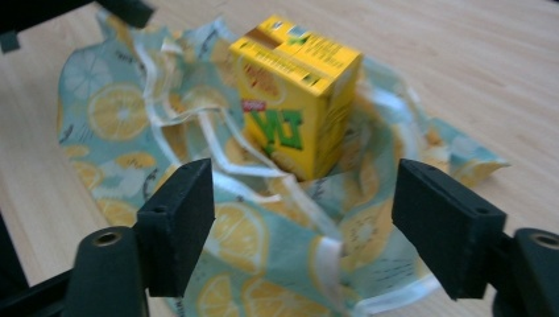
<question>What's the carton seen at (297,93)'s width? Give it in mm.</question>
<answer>78 millimetres</answer>
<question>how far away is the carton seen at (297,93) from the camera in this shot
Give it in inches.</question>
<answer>5.8 inches</answer>
